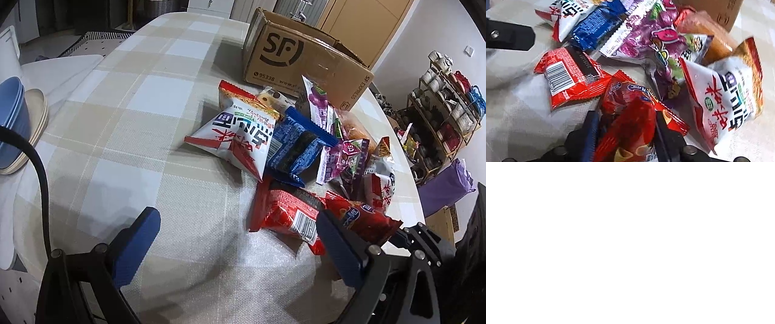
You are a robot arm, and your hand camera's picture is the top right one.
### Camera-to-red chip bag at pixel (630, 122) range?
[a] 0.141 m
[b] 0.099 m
b

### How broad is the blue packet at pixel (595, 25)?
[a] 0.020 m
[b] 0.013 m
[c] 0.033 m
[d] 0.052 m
c

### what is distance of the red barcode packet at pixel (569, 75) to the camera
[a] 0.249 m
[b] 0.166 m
b

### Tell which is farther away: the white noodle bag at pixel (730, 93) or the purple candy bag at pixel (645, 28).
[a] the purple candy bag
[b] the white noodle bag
a

